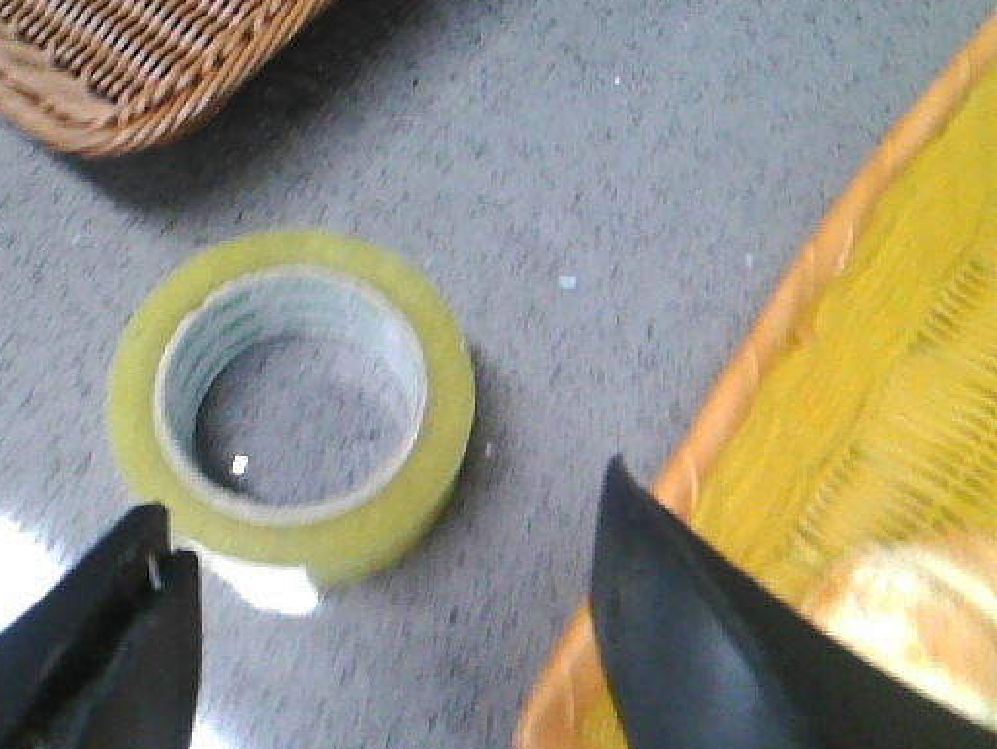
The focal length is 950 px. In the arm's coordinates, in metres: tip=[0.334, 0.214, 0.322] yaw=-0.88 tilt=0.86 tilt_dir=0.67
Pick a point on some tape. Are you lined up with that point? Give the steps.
Tape: at (253, 290)
Where the gripper would land if it went straight down: (388, 726)
Gap right in the picture ≈ -0.040 m
Gap up in the picture ≈ 0.124 m
Picture right, in the arm's axes = (cos(yaw), sin(yaw)) = (cos(-0.88), sin(-0.88)) = (0.637, -0.771)
Picture up, in the arm's axes = (-sin(yaw), cos(yaw)) = (0.771, 0.637)
Move = gap right · picture right + gap up · picture up = -0.040 · (0.637, -0.771) + 0.124 · (0.771, 0.637) = (0.070, 0.110) m
Goal = tip + move = (0.334, 0.214) + (0.070, 0.110) = (0.404, 0.324) m
Distance to move = √(0.070² + 0.110²) = 0.130 m
Lined up (within 0.02 m)? 0.130 ≥ 0.02, so no
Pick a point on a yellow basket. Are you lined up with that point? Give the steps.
Yellow basket: at (844, 435)
Where the gripper would land if it went straight down: (388, 726)
Gap right in the picture ≈ 0.151 m
Gap up in the picture ≈ 0.083 m
Picture right, in the arm's axes = (cos(yaw), sin(yaw)) = (cos(-0.88), sin(-0.88)) = (0.637, -0.771)
Picture up, in the arm's axes = (-sin(yaw), cos(yaw)) = (0.771, 0.637)
Move = gap right · picture right + gap up · picture up = 0.151 · (0.637, -0.771) + 0.083 · (0.771, 0.637) = (0.160, -0.064) m
Goal = tip + move = (0.334, 0.214) + (0.160, -0.064) = (0.494, 0.150) m
Distance to move = √(0.160² + (-0.064)²) = 0.172 m
Lined up (within 0.02 m)? 0.172 ≥ 0.02, so no
